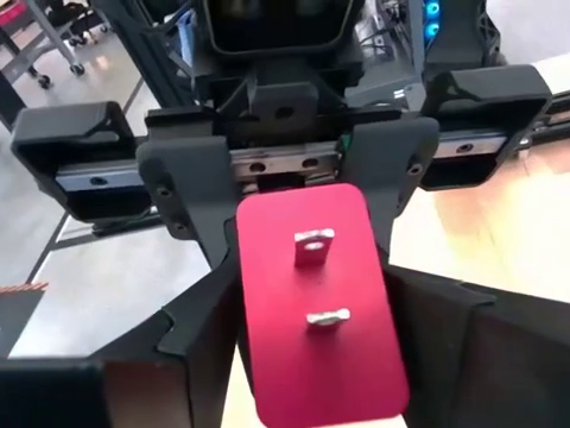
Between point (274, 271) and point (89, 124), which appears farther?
point (89, 124)

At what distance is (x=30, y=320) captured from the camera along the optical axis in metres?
1.883

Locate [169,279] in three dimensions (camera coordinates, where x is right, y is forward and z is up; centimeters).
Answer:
(-54.3, 177.5, -30.8)

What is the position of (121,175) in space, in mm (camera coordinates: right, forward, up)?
(-61, 140, 14)

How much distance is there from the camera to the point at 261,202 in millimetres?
86

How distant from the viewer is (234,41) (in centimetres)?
12.7

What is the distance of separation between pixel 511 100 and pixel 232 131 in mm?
95

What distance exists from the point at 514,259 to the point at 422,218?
0.378ft

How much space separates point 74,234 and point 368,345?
8.427ft

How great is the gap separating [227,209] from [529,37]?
8.699 ft

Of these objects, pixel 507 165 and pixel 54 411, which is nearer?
pixel 54 411

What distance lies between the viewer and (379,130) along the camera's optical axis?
129mm

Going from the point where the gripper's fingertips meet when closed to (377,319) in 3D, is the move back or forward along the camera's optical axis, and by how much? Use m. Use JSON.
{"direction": "back", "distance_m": 0.030}

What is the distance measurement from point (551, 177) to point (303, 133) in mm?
466

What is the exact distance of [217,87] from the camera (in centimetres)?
13.2

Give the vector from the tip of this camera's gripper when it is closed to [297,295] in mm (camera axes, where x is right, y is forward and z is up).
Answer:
(-2, -31, 2)

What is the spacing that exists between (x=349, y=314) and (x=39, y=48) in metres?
5.211

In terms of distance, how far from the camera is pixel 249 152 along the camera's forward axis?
0.143m

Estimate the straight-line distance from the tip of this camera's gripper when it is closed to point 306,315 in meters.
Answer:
0.033

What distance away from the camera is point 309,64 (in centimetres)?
13.4

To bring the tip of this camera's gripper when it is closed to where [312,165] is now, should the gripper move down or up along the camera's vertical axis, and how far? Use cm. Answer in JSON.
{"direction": "up", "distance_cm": 3.7}

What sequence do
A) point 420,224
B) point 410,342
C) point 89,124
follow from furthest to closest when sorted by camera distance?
1. point 420,224
2. point 89,124
3. point 410,342

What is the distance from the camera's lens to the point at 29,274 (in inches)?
84.93

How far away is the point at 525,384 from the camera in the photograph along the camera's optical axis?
4.9 cm

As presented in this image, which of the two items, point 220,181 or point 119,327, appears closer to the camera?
point 220,181

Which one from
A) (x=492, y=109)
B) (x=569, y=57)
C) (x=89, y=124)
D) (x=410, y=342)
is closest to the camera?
(x=410, y=342)

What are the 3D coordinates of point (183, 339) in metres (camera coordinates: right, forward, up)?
(-0.016, 0.061, -0.020)
